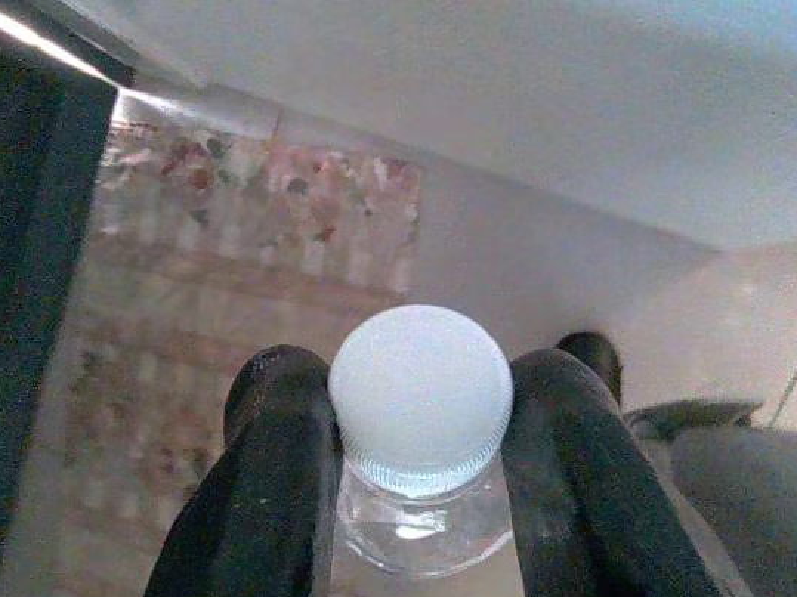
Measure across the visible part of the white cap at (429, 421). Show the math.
Real span: about 2.9 cm
Opposite edges: (401, 308), (447, 491)
Span in the image = sqrt((447 - 401)^2 + (491 - 308)^2) = 189 px
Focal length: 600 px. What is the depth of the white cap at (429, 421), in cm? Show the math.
Distance from the camera = focal length * real span / span in the image = 600 * 2.9 / 189 = 9.2 cm
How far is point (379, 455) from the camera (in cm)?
8.6
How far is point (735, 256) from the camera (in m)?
0.570
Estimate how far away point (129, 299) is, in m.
0.710
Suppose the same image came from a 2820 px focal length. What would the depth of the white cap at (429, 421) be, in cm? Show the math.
Distance from the camera = focal length * real span / span in the image = 2820 * 2.9 / 189 = 43.3 cm
